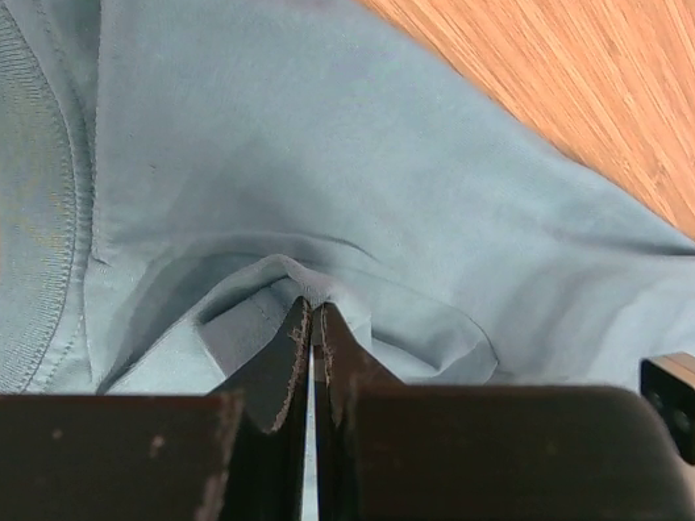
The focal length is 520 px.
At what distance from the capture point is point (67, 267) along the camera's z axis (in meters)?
0.160

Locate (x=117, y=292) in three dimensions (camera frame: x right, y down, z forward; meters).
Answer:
(-0.076, 0.011, 0.169)

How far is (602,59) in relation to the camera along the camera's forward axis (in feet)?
0.822

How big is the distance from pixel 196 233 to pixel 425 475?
0.516 ft

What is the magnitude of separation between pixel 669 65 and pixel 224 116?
0.816ft

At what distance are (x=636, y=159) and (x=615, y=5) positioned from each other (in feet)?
0.312

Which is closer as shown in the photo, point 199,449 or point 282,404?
point 199,449

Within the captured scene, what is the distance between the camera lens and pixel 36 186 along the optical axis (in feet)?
0.478

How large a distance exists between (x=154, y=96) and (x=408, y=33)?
9.7 centimetres

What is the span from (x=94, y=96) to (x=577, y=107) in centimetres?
21.9

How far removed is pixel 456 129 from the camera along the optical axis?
0.216m

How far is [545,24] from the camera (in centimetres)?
22.3

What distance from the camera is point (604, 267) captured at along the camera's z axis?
31.4 centimetres

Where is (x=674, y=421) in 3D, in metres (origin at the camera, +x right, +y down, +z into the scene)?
(0.159, 0.078, 0.257)

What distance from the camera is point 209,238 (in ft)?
0.590

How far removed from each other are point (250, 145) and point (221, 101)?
1.8 centimetres

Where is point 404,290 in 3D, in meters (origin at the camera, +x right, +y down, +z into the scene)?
(0.026, 0.014, 0.242)

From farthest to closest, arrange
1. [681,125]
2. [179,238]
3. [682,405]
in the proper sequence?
[681,125] > [682,405] > [179,238]

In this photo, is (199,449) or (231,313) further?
(231,313)

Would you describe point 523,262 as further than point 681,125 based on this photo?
No

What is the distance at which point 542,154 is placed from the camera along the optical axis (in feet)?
0.795

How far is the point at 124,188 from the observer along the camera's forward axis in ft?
0.512

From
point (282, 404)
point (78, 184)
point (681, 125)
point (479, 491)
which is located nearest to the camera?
point (479, 491)
